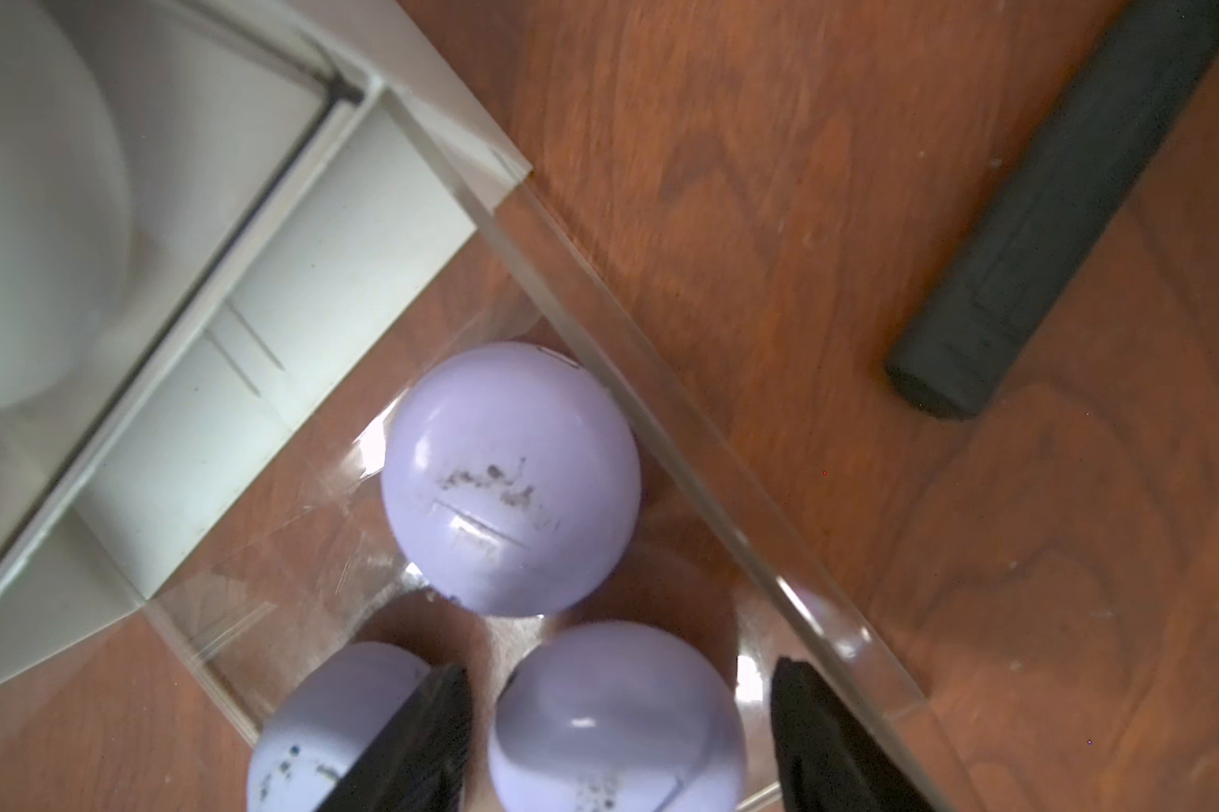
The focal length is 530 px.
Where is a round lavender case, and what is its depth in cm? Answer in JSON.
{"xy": [611, 767], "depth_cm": 9.0}
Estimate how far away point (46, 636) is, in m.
0.123
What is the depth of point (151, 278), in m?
0.065
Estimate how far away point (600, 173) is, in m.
0.107
